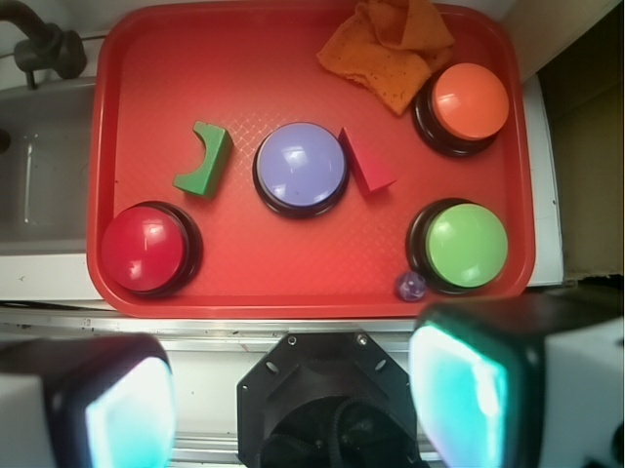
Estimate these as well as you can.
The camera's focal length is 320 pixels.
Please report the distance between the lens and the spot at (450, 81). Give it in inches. 11.1 in
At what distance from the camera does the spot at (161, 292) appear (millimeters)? 277 mm
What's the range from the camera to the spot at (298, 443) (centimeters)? 19.3 cm
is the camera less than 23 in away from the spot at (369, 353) yes
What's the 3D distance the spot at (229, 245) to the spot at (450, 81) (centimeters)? 25.1 cm
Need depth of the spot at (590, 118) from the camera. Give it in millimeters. 283 mm
